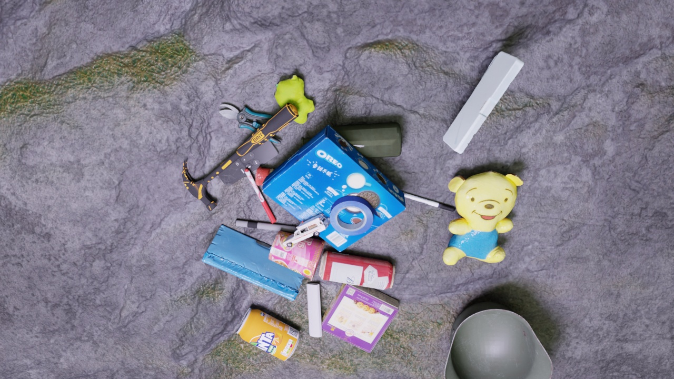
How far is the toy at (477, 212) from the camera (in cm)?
104.2
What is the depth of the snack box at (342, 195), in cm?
101.2
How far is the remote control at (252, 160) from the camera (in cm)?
107.2
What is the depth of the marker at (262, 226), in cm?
111.7
